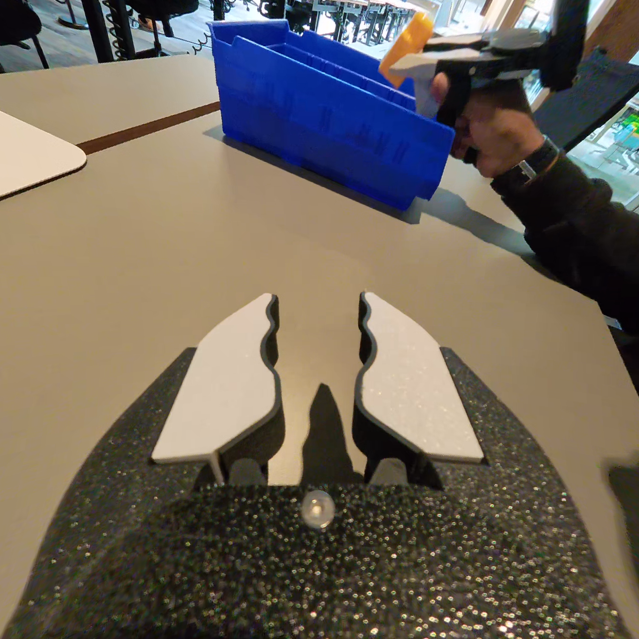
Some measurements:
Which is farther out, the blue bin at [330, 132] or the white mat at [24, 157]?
the blue bin
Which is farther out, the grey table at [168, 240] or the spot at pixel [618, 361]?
the spot at pixel [618, 361]
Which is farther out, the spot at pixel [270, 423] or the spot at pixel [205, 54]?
the spot at pixel [205, 54]
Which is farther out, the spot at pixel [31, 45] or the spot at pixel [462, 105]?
the spot at pixel [31, 45]
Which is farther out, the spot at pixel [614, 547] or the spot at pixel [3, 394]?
the spot at pixel [614, 547]
